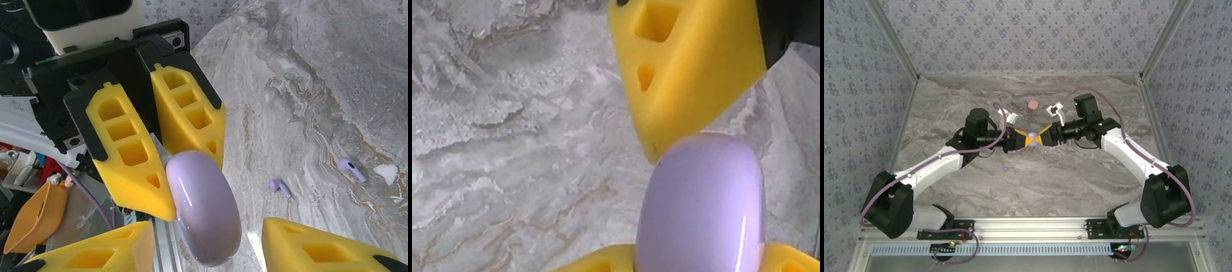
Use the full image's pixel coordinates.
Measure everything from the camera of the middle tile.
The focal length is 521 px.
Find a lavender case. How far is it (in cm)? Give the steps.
Location: (700, 208)
Opposite edges: (634, 262), (757, 271)
Size in pixels = sqrt((757 - 634)^2 + (271 - 262)^2) = 123 px
Actual size ≈ 1.8 cm
Depth = focal length * actual size / size in pixels = 521 * 1.8 / 123 = 7.6 cm
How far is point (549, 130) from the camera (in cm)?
35.8
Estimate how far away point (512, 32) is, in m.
0.39
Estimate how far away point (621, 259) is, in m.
0.08
